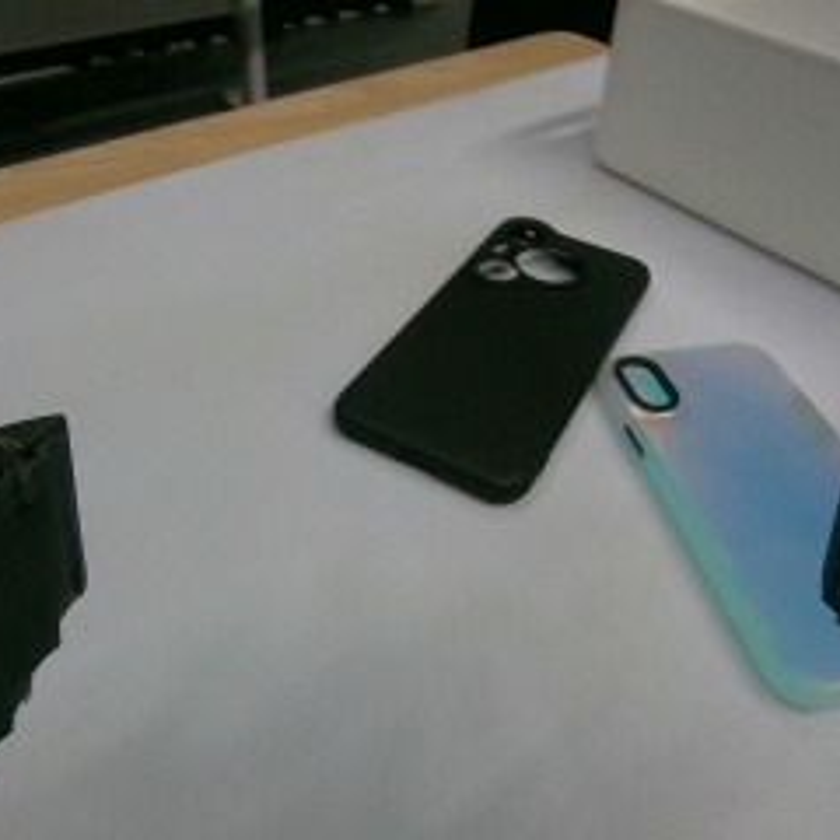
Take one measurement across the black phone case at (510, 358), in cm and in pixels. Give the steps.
Real size: about 7.4 cm
Opposite edges: (424, 308), (578, 398)
Size in the image = sqrt((578 - 424)^2 + (398 - 308)^2) = 178 px
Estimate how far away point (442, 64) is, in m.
0.588
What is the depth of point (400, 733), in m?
0.201
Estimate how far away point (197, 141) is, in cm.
47.8
